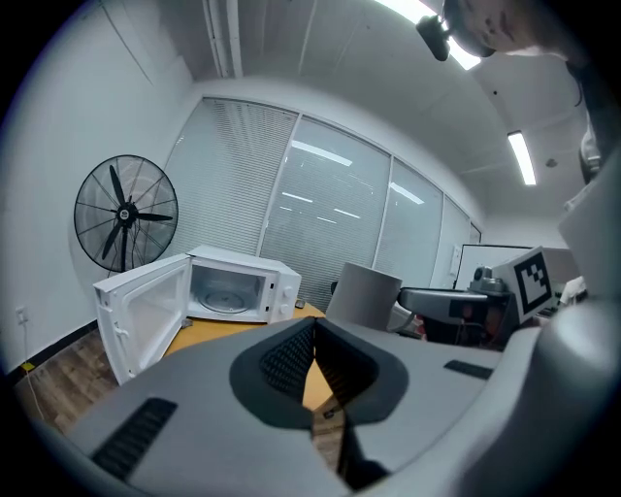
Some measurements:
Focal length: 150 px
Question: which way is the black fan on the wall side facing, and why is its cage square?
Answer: The fan's cage is round, not square, and it faces out into the room.

Question: From this vantage point, how far off is the point at (212,238)? In mm, please.
Answer: About 1056 mm

Question: Need the farther of the point at (373,185) and the point at (188,332) from the camera.
Answer: The point at (373,185)

Question: Estimate, in the real 3D scene, the distance from the point near (364,296) to the point at (188,332). In mm, please.
Answer: About 566 mm

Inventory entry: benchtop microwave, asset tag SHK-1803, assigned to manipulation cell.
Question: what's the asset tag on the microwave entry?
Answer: SHK-1803

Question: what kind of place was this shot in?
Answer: an indoor office or lab-type room

Question: how far away is the point near (364,296) from the camera in this shot
In mm, please.
Answer: About 153 mm

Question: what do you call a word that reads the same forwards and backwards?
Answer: It's called a palindrome.

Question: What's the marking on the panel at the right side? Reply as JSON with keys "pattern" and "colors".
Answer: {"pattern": "square fiducial-style marker", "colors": ["black", "white"]}

